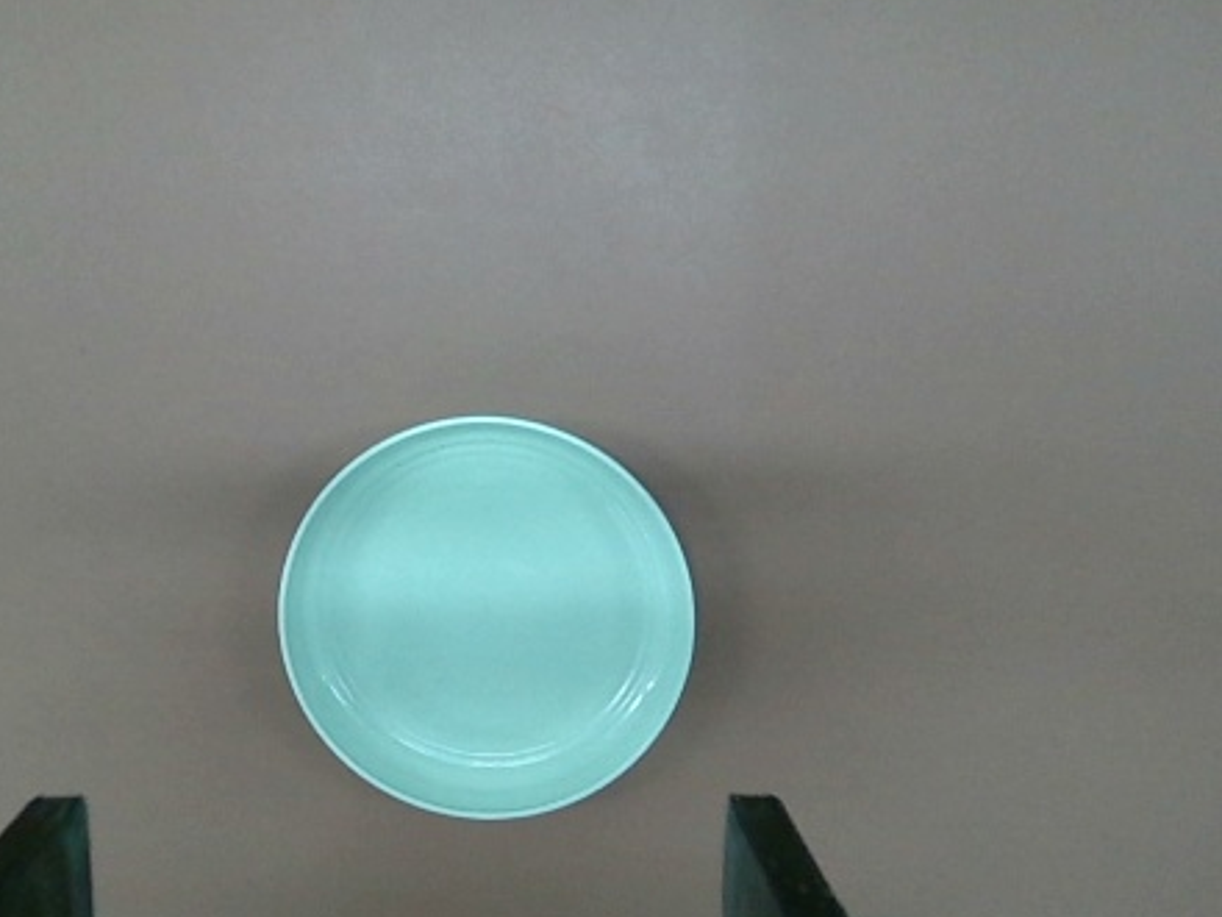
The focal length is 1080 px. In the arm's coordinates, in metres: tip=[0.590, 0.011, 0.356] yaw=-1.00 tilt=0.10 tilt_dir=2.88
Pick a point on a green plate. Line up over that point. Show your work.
Green plate: at (484, 601)
Where the gripper would land: (507, 434)
Gap right in the picture ≈ -0.014 m
Gap up in the picture ≈ -0.085 m
Picture right, in the arm's axes = (cos(yaw), sin(yaw)) = (cos(-1.00), sin(-1.00)) = (0.540, -0.841)
Picture up, in the arm's axes = (-sin(yaw), cos(yaw)) = (0.841, 0.540)
Move = gap right · picture right + gap up · picture up = -0.014 · (0.540, -0.841) + (-0.085) · (0.841, 0.540) = (-0.079, -0.034) m
Goal = tip + move = (0.590, 0.011) + (-0.079, -0.034) = (0.511, -0.023) m
Length of the move = √((-0.079)² + (-0.034)²) = 0.086 m
Lined up before the move (within 0.02 m)? 0.086 ≥ 0.02, so no
